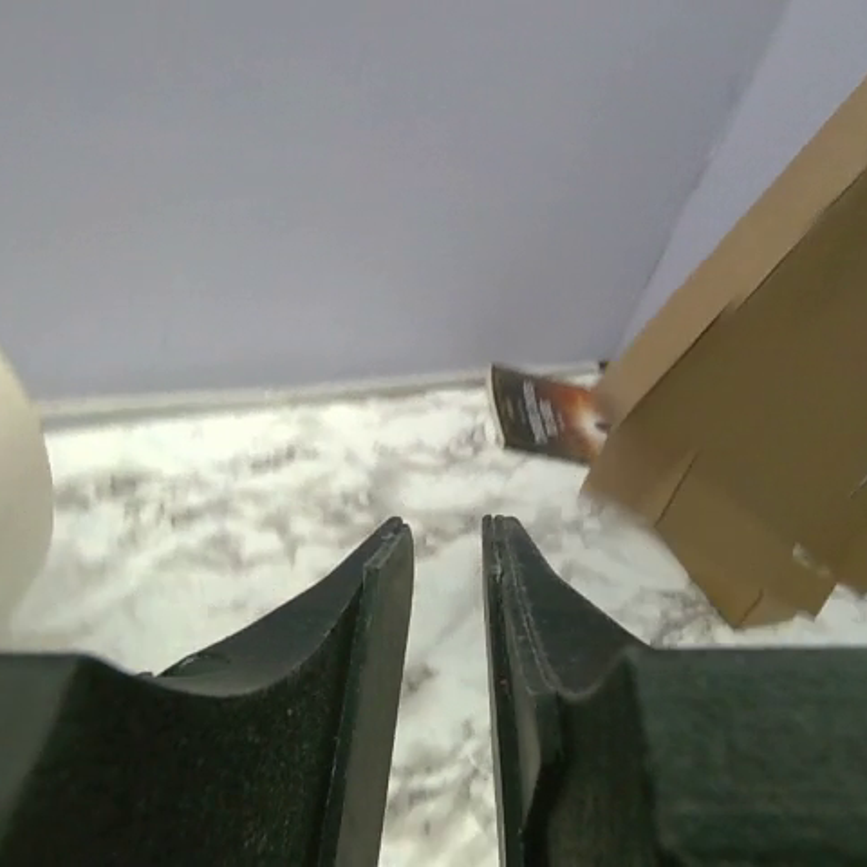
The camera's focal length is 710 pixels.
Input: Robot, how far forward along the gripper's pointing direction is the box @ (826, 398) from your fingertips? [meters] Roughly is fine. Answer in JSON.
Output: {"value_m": 0.12}
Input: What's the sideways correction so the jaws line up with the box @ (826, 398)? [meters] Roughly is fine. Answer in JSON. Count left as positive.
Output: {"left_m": -0.15}
